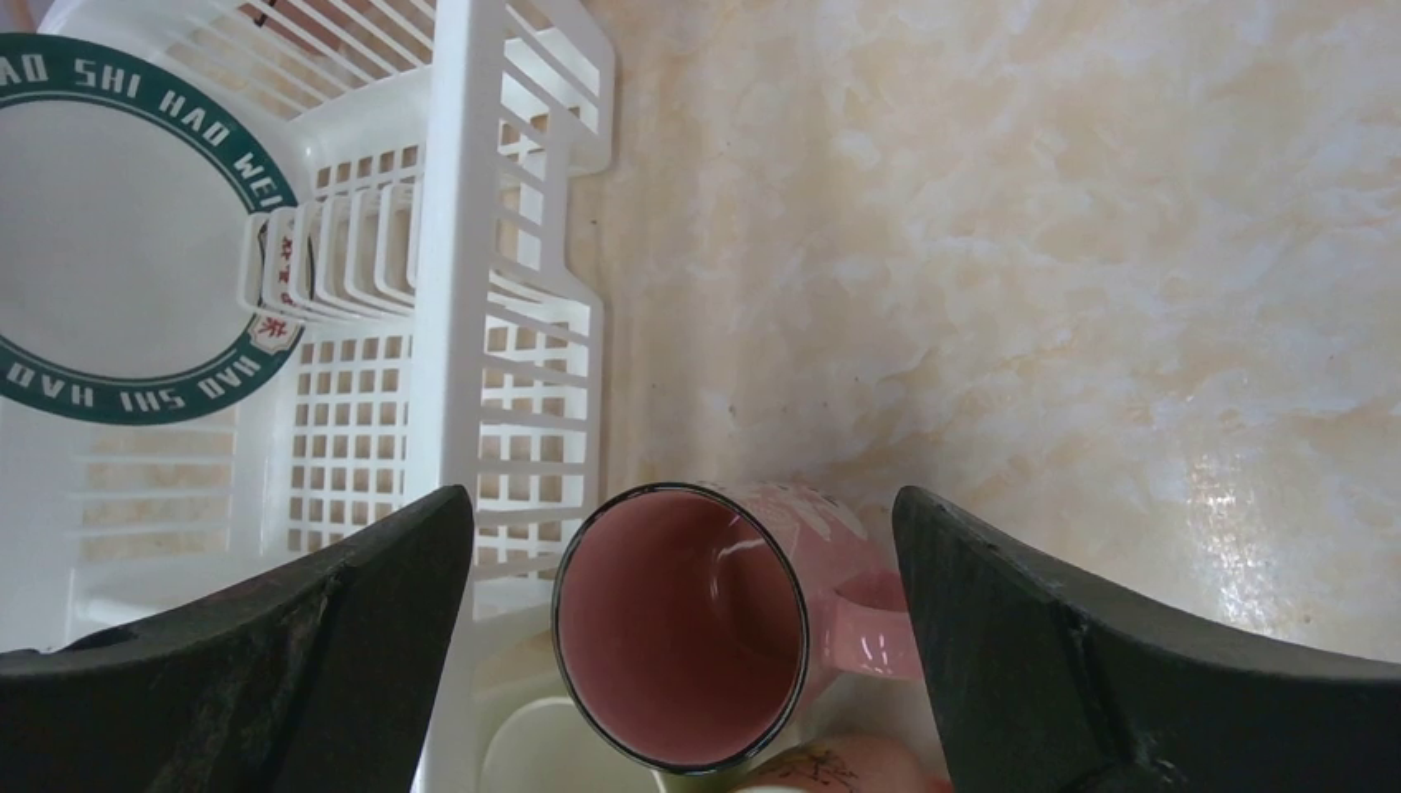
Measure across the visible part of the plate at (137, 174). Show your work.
Actual size ≈ 19.9 cm
Edge pixels: (150, 63), (150, 423)
Apparent size = 423 − 63 = 360 px
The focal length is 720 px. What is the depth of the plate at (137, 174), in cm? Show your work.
Depth = focal length × actual size ÷ apparent size = 720 × 19.9 ÷ 360 = 39.8 cm
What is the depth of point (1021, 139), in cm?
29.5
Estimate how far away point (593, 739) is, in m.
0.260
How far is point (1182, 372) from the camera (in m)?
0.263
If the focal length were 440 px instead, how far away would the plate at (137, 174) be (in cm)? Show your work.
Depth = focal length × actual size ÷ apparent size = 440 × 19.9 ÷ 360 = 24.3 cm
